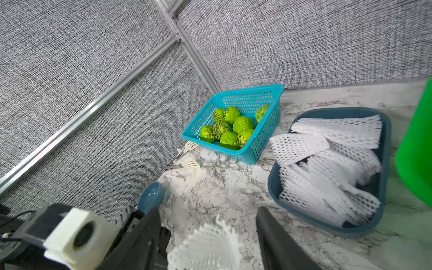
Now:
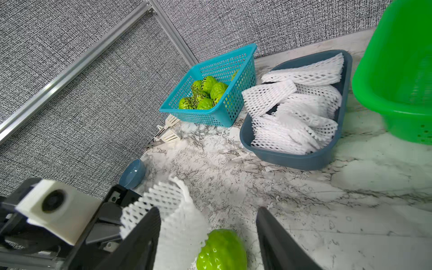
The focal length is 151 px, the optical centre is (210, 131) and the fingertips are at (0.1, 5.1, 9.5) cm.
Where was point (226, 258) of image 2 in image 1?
out of view
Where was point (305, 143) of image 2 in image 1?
[342, 214]
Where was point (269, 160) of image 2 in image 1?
[298, 216]
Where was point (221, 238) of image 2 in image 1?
out of view
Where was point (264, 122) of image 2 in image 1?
[294, 176]
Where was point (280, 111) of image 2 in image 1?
[312, 169]
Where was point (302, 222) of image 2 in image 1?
out of view
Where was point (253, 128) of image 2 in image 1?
[281, 177]
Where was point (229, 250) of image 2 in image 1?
out of view
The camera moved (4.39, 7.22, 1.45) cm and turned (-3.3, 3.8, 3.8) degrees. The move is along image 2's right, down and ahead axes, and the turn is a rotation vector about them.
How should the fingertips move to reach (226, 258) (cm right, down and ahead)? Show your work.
Same point in image 1: out of view, so can't triangulate
Depth ≈ 20.8 cm
Right of the camera ≈ 2.3 cm
Down from the camera ≈ 16.4 cm
Offset = (right, down, depth) - fingertips = (2.3, 16.4, 20.8) - (0.1, 5.1, 9.5) = (2.2, 11.3, 11.3) cm
Would closing now pinch that exact spot? no
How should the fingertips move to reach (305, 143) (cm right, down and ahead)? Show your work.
Same point in image 1: (342, 214)
Lens distortion: small, but non-square pixels can throw off triangulation
Depth ≈ 23.0 cm
Right of the camera = (x - centre x) × depth / focal length = (305 - 210) × 23.0 / 151 = 14.5 cm
Down from the camera = (y - centre y) × depth / focal length = (143 - 131) × 23.0 / 151 = 1.8 cm
Offset = (right, down, depth) - fingertips = (14.5, 1.8, 23.0) - (0.1, 5.1, 9.5) = (14.4, -3.3, 13.5) cm
Would closing now pinch that exact spot? no
